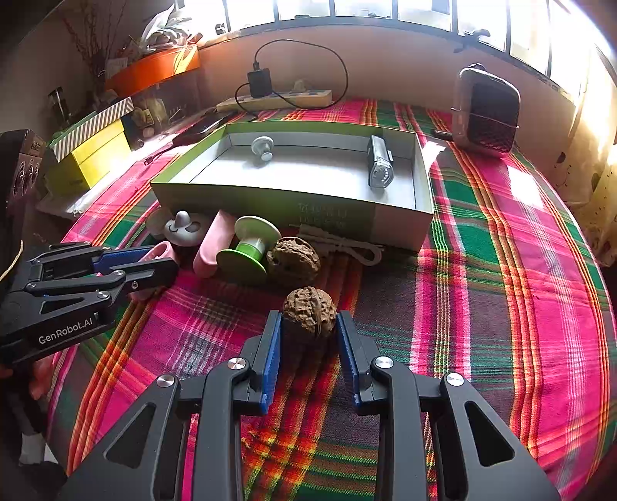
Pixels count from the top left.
Judging by the image, how wide do you think the walnut near (294, 265) is? [meters] 0.030 m
depth of the walnut near (294, 265)
[meters] 0.132 m
How much distance lies between the green-rimmed box near (313, 181) and the walnut near (294, 265), point to point? [meters] 0.116 m
